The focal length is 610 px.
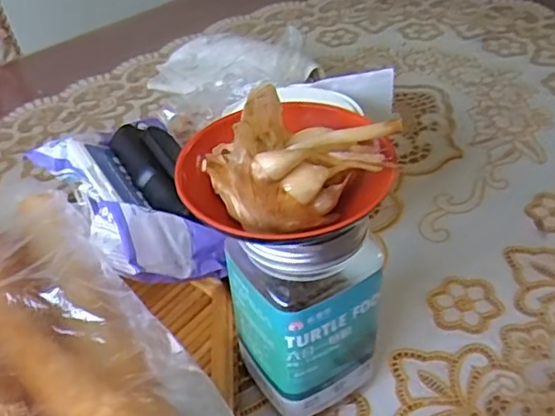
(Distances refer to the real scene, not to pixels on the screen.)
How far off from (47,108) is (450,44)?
1.455ft

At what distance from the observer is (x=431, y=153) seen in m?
0.54

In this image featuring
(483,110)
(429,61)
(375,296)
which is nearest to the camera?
(375,296)

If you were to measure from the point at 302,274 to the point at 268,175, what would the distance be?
0.212 feet

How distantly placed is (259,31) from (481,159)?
0.34m

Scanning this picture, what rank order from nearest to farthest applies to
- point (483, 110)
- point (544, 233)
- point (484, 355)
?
point (484, 355) < point (544, 233) < point (483, 110)

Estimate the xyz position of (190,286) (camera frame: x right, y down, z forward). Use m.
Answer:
(-0.060, 0.054, 0.413)

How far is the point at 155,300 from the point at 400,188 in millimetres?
223

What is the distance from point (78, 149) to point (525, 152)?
1.219 feet

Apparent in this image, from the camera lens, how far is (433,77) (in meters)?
0.64

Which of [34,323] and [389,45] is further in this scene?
[389,45]

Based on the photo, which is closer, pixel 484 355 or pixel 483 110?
pixel 484 355

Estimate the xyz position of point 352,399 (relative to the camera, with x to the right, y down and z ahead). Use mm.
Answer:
(45, 115, 365)

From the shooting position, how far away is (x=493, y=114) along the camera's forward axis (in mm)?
582

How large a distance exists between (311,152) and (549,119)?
410 mm

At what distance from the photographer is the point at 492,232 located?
18.21 inches

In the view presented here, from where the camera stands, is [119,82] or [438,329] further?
[119,82]

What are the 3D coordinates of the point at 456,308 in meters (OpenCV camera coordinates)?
(0.122, 0.068, 0.416)

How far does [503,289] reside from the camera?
425 mm

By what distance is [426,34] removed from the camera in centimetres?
70.3

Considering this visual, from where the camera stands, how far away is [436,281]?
0.43 metres

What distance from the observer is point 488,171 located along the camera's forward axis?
51.8 centimetres

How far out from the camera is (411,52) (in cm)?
66.4
